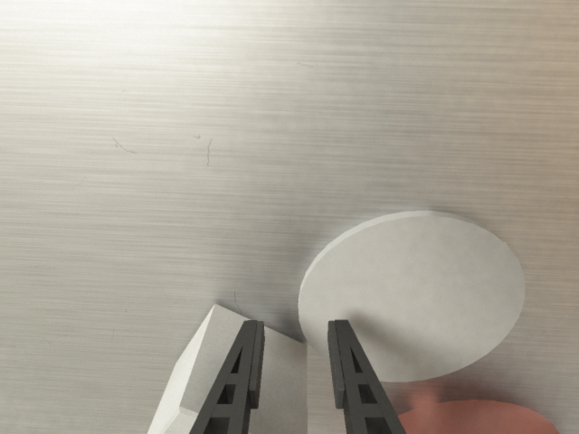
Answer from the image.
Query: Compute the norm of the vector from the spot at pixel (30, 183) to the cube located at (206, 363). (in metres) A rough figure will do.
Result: 0.09
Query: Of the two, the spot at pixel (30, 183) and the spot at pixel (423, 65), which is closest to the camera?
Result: spot at pixel (423, 65)
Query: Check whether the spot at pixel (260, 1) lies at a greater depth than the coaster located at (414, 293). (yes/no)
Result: No.
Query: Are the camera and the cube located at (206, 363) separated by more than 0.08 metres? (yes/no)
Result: Yes.
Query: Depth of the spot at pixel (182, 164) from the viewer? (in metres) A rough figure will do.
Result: 0.11
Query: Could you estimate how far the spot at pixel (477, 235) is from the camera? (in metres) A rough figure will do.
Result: 0.11
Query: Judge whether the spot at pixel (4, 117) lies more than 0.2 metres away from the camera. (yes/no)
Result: No.
